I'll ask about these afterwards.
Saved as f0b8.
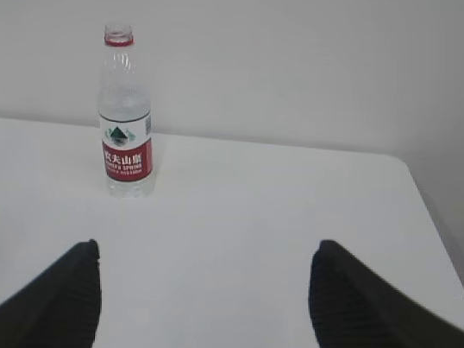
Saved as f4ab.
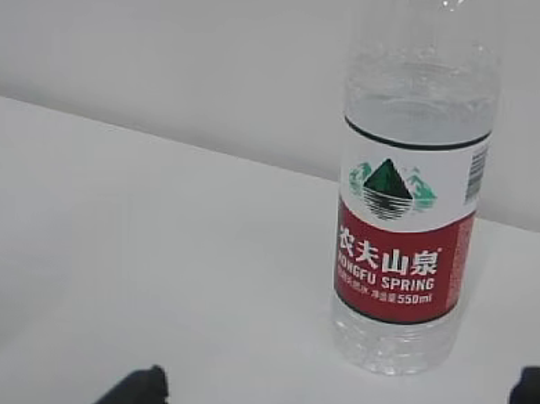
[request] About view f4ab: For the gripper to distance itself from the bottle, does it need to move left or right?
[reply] Left.
